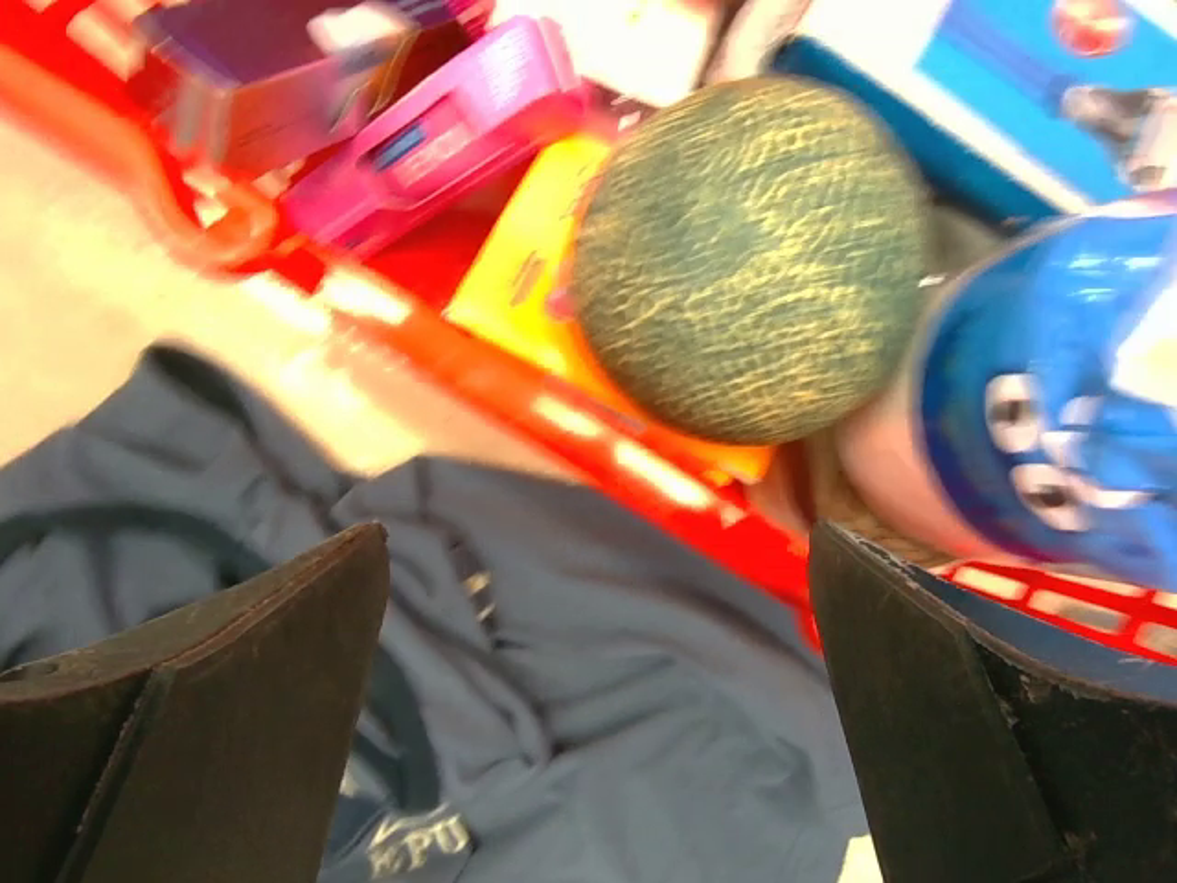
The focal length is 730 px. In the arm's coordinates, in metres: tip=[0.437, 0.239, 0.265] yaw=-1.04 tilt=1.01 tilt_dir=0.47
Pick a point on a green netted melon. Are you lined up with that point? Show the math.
Green netted melon: pixel (745, 256)
Going straight down, the gripper lands at: (560, 542)
Error right in the picture ≈ 0.044 m
Error up in the picture ≈ 0.076 m
Picture right, in the arm's axes = (cos(yaw), sin(yaw)) = (cos(-1.04), sin(-1.04)) = (0.506, -0.862)
Picture up, in the arm's axes = (-sin(yaw), cos(yaw)) = (0.862, 0.506)
Move = error right × picture right + error up × picture up = 0.044 × (0.506, -0.862) + 0.076 × (0.862, 0.506) = (0.088, 0.001) m
New position = tip + move = (0.437, 0.239) + (0.088, 0.001) = (0.525, 0.240) m
Distance to move = √(0.088² + 0.001²) = 0.088 m
Lined up (within 0.02 m)? 0.088 ≥ 0.02, so no
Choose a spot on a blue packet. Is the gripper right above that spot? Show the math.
Blue packet: pixel (1051, 422)
Going straight down, the gripper lands at: (560, 542)
Error right in the picture ≈ 0.114 m
Error up in the picture ≈ 0.028 m
Picture right, in the arm's axes = (cos(yaw), sin(yaw)) = (cos(-1.04), sin(-1.04)) = (0.506, -0.862)
Picture up, in the arm's axes = (-sin(yaw), cos(yaw)) = (0.862, 0.506)
Move = error right × picture right + error up × picture up = 0.114 × (0.506, -0.862) + 0.028 × (0.862, 0.506) = (0.082, -0.084) m
New position = tip + move = (0.437, 0.239) + (0.082, -0.084) = (0.519, 0.155) m
Distance to move = √(0.082² + (-0.084)²) = 0.117 m
Lined up (within 0.02 m)? 0.117 ≥ 0.02, so no
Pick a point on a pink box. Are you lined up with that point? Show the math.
Pink box: pixel (442, 148)
Going straight down, the gripper lands at: (560, 542)
Error right in the picture ≈ -0.054 m
Error up in the picture ≈ 0.166 m
Picture right, in the arm's axes = (cos(yaw), sin(yaw)) = (cos(-1.04), sin(-1.04)) = (0.506, -0.862)
Picture up, in the arm's axes = (-sin(yaw), cos(yaw)) = (0.862, 0.506)
Move = error right × picture right + error up × picture up = -0.054 × (0.506, -0.862) + 0.166 × (0.862, 0.506) = (0.116, 0.131) m
New position = tip + move = (0.437, 0.239) + (0.116, 0.131) = (0.553, 0.370) m
Distance to move = √(0.116² + 0.131²) = 0.175 m
Lined up (within 0.02 m)? 0.175 ≥ 0.02, so no
